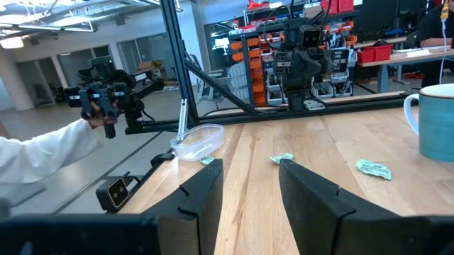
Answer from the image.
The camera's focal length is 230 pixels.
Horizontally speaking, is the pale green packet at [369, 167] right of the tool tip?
yes
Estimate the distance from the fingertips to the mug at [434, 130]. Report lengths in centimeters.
43.9 centimeters
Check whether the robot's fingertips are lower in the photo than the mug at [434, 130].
yes
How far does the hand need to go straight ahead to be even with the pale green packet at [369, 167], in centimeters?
25.8 centimeters
